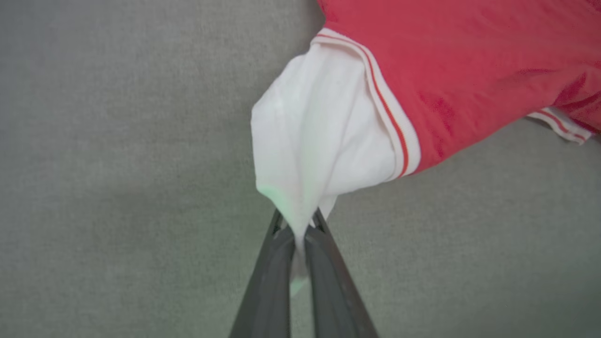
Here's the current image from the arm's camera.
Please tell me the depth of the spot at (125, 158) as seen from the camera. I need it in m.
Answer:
0.171
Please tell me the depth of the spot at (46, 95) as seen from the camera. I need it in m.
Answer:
0.180
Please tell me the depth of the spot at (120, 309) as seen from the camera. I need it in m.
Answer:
0.159
